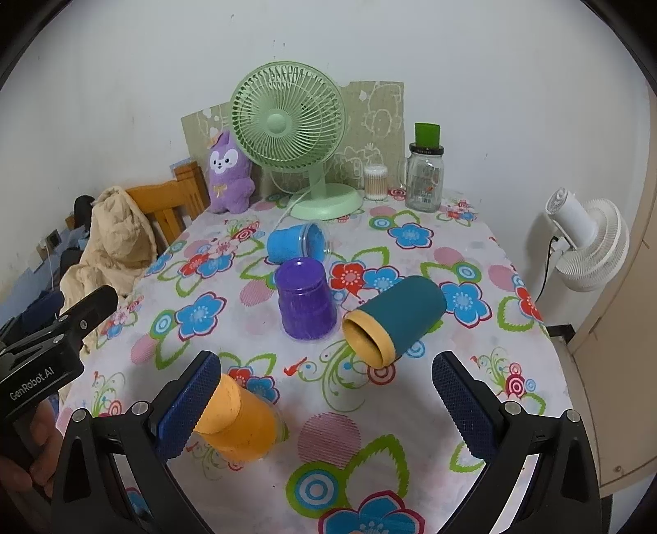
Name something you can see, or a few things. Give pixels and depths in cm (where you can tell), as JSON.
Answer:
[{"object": "glass jar", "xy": [425, 177]}, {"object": "white fan", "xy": [591, 247]}, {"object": "blue cup", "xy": [296, 243], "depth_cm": 34.9}, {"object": "orange cup", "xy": [240, 423], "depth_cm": 15.3}, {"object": "purple cup", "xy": [305, 299], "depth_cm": 25.2}, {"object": "purple plush toy", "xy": [228, 177], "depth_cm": 54.9}]

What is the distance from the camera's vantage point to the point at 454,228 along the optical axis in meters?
0.445

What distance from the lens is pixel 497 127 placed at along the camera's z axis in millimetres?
448

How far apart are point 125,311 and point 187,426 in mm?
437

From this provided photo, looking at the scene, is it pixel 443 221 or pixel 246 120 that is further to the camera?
pixel 443 221

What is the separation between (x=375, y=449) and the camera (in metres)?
0.187

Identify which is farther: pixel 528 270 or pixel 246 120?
pixel 528 270

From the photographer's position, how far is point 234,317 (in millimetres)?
330

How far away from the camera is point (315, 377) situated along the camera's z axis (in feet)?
0.830

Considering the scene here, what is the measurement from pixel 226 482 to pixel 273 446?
62mm

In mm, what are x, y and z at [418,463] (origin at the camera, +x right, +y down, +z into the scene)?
(81, 161, 169)

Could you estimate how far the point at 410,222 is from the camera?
0.471 m

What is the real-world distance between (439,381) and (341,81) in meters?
0.621

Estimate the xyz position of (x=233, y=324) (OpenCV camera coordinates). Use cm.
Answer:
(-12.6, 5.9, 32.1)

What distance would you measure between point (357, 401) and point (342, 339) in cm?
7.9

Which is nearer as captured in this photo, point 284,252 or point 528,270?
point 284,252

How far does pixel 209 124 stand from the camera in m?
0.546

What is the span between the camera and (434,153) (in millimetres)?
419
